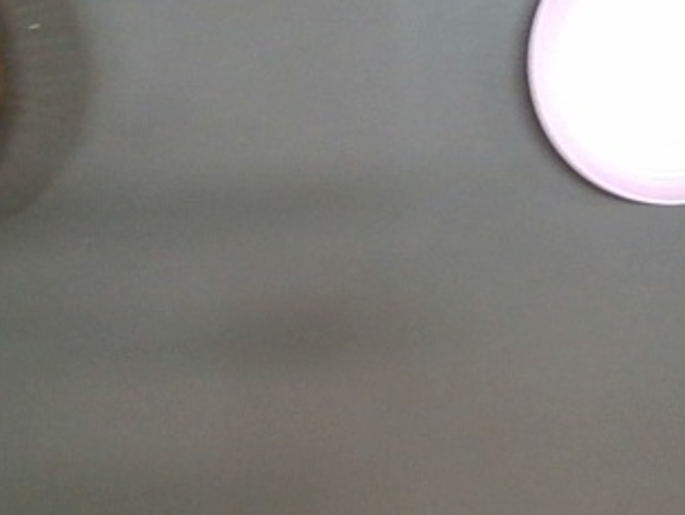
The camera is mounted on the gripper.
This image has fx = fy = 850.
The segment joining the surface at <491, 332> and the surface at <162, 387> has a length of 258 mm.
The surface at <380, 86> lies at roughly 596 mm from the camera.
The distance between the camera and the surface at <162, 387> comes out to 673 mm.
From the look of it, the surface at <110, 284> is 660 mm from the camera.
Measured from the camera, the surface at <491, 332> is 624 mm away.
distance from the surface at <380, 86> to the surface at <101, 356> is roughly 300 mm
